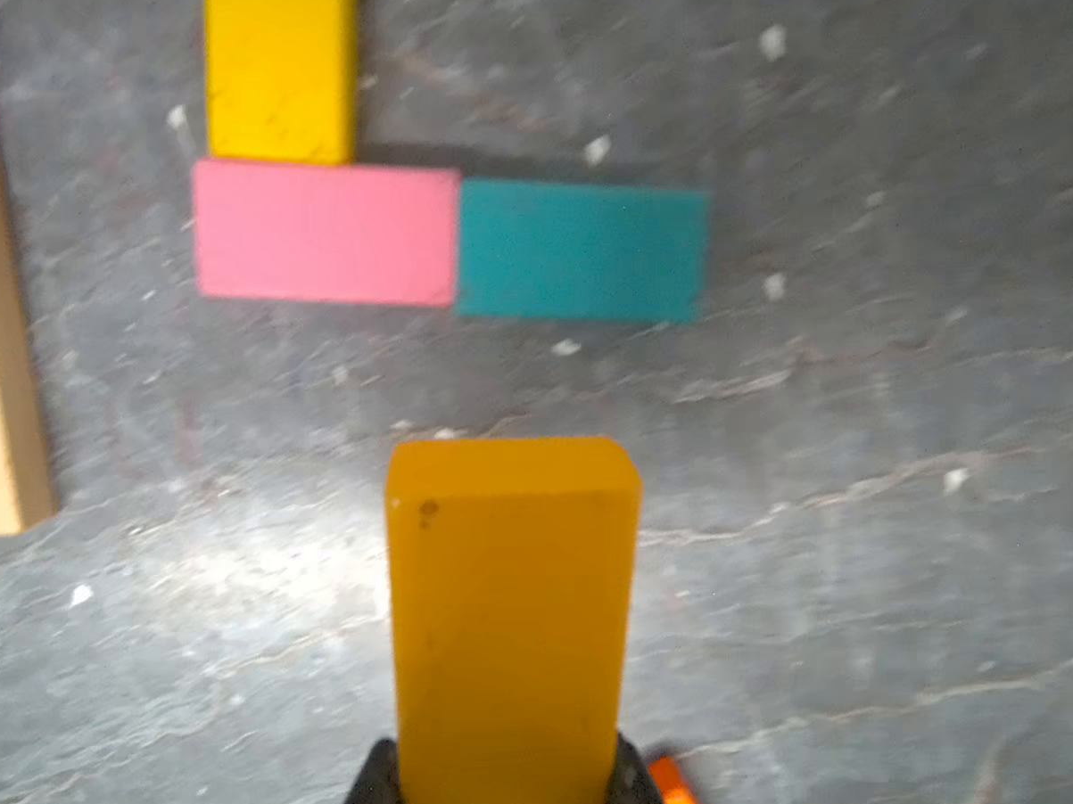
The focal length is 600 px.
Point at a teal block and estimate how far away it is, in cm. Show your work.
Position in the image: (566, 252)
Edges: (460, 246), (703, 259)
Apparent span = √((703 - 460)² + (259 - 246)²) = 243 px
Real span ≈ 6.1 cm
Distance = focal length · real span / apparent span = 600 · 6.1 / 243 = 15.1 cm
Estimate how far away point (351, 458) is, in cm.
16.8
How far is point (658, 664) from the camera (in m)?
0.186
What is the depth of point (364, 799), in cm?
7.8
